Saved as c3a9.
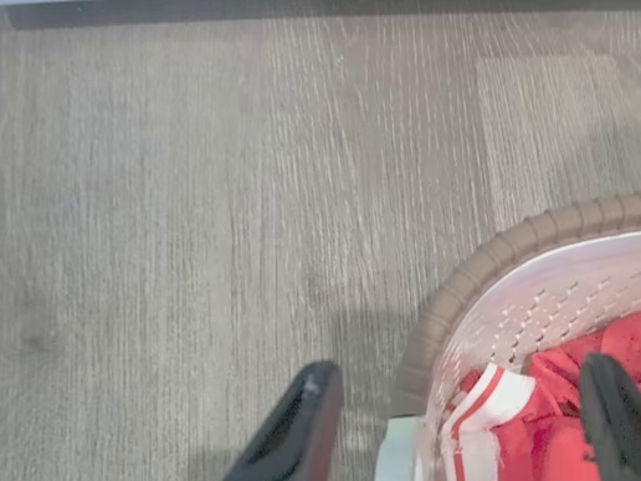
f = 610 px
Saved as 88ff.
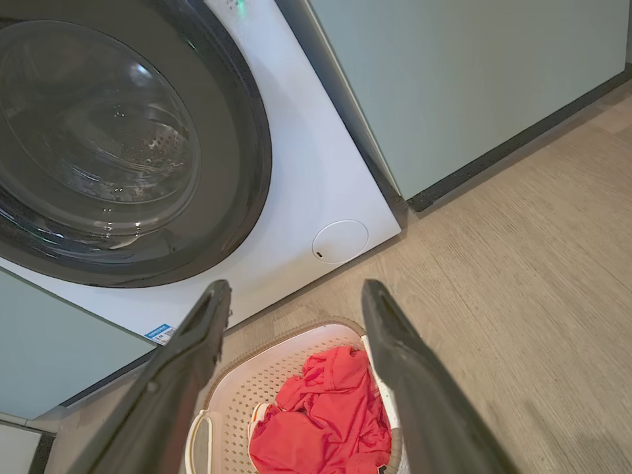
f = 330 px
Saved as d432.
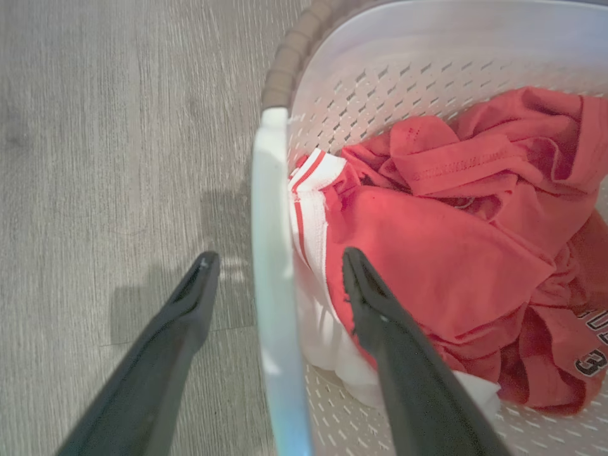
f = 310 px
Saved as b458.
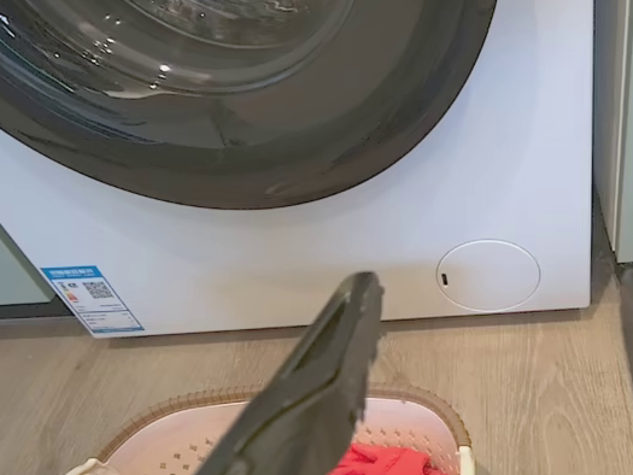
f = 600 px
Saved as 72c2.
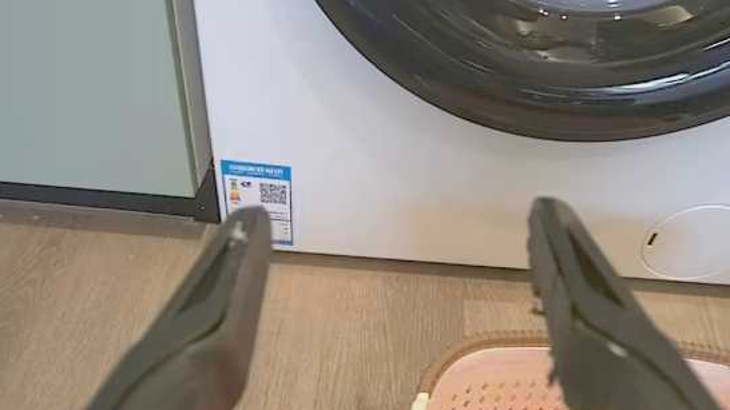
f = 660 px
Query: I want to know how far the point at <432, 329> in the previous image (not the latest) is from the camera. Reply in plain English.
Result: The distance between the camera and the point at <432, 329> in the previous image (not the latest) comes out to 27.8 in.
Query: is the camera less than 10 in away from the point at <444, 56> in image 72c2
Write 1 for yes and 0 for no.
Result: 0
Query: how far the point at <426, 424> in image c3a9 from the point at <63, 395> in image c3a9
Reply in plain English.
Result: Measured point to point, the point at <426, 424> in image c3a9 and the point at <63, 395> in image c3a9 are 9.1 in apart.
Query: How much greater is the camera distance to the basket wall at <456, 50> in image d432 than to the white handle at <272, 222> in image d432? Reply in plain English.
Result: The camera's distance to the basket wall at <456, 50> in image d432 is greater than its distance to the white handle at <272, 222> in image d432 by 2.9 in.
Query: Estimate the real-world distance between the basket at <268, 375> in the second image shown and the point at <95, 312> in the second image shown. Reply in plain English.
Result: Going straight from the basket at <268, 375> in the second image shown to the point at <95, 312> in the second image shown covers 15.1 in.
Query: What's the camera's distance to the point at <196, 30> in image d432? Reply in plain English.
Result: Seen from the camera, the point at <196, 30> in image d432 lies at a depth of 10.0 in.
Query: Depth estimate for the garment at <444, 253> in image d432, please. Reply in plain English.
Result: Relative to the camera, the garment at <444, 253> in image d432 sits at a depth of 7.9 in.
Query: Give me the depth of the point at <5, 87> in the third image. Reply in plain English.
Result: Seen from the camera, the point at <5, 87> in the third image lies at a depth of 8.8 in.
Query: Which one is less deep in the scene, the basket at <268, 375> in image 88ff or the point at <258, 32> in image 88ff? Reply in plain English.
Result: Of the basket at <268, 375> in image 88ff and the point at <258, 32> in image 88ff, the shallower in depth is the point at <258, 32> in image 88ff.
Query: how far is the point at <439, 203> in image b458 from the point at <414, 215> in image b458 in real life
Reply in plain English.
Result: The straight-line distance between the point at <414, 215> in image b458 and the point at <439, 203> in image b458 is 1.2 in.
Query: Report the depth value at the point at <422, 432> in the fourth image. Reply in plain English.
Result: The point at <422, 432> in the fourth image appears at a camera distance of 18.9 in.
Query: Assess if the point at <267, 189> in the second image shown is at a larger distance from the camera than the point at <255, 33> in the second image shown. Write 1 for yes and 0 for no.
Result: 1
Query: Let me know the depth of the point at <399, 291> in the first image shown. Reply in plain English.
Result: In camera coordinates, the point at <399, 291> in the first image shown has a depth of 12.9 in.
